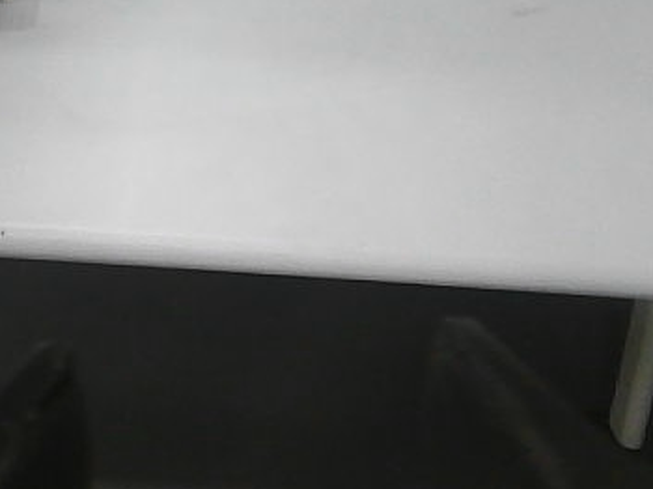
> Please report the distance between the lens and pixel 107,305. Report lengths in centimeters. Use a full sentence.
The depth of pixel 107,305 is 110.6 centimeters.
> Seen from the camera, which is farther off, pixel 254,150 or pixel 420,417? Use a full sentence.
Of pixel 254,150 and pixel 420,417, the one farther from the camera is pixel 420,417.
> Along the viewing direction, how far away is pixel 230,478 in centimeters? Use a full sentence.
Pixel 230,478 sits 107.0 centimeters from the camera.
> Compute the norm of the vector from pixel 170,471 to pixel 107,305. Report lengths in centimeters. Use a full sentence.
Pixel 170,471 and pixel 107,305 are 20.6 centimeters apart.
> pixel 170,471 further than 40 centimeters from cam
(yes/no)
yes
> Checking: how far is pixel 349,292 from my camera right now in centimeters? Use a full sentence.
The scene depth at pixel 349,292 is 112.6 centimeters.
